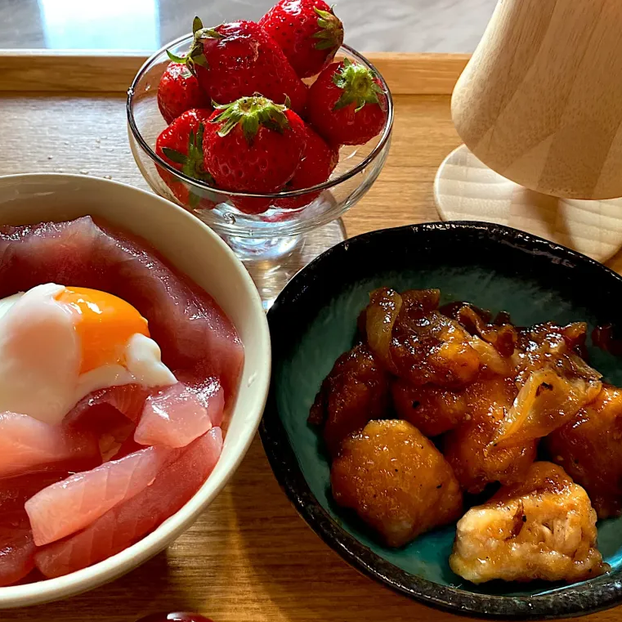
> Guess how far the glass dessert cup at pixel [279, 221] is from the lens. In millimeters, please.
Approx. 356 millimeters.
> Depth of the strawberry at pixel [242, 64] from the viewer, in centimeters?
Approx. 34.5 centimeters.
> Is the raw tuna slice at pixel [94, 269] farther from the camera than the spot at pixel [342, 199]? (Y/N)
N.
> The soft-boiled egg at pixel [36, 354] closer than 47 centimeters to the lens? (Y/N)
Y.
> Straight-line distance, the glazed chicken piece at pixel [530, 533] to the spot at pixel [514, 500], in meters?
Approx. 0.012 meters.
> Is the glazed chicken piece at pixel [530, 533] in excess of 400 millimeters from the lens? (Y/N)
N.
